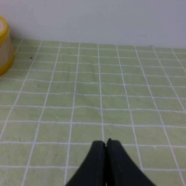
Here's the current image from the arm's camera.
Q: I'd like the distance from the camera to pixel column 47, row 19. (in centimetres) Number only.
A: 58.2
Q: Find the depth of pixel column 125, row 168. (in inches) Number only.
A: 3.4
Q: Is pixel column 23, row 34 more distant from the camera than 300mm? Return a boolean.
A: true
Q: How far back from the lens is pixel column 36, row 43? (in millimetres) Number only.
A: 602
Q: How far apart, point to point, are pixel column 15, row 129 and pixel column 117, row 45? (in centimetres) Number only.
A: 37.0
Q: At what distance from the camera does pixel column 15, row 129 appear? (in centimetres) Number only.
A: 34.1
